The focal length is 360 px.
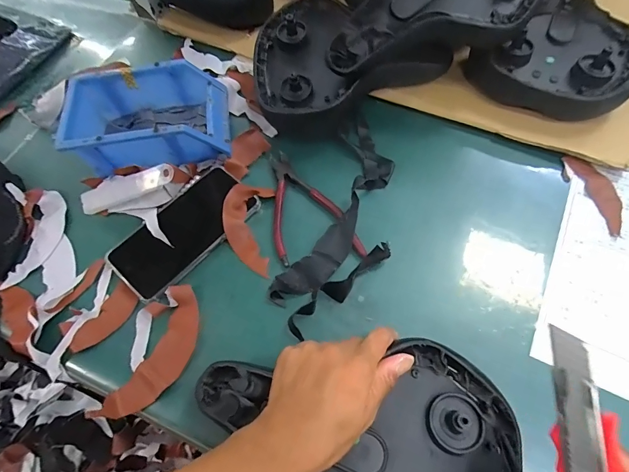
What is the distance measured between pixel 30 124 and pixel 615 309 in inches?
29.93

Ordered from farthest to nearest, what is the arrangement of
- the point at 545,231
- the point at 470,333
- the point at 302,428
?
the point at 545,231, the point at 470,333, the point at 302,428

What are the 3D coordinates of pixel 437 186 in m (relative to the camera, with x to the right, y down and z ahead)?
(0.148, -0.060, 0.429)

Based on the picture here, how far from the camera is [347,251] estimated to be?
392 mm

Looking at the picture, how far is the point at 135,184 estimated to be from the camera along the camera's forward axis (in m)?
0.418

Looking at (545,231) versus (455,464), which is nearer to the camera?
(455,464)

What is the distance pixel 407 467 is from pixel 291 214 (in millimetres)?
271

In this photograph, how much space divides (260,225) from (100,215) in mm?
205

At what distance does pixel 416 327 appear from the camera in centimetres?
35.5

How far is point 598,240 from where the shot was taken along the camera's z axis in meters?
0.381

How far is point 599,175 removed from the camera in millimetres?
416

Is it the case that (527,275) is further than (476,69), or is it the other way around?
(476,69)

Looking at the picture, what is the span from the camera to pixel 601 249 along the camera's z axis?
37.8 cm

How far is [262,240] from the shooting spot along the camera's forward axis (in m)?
0.398

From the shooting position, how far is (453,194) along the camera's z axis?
1.393ft

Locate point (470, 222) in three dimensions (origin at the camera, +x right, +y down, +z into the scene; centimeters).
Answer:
(17.9, -1.6, 40.8)

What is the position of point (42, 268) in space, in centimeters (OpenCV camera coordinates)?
(-30.9, 3.8, 40.5)

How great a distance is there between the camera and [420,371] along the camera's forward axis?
289mm

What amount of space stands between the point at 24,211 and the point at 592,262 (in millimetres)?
639

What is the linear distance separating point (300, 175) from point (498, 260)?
243mm

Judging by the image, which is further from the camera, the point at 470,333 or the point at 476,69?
the point at 476,69

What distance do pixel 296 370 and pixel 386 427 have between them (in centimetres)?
8.5

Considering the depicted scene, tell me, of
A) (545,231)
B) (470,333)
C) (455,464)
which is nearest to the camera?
(455,464)
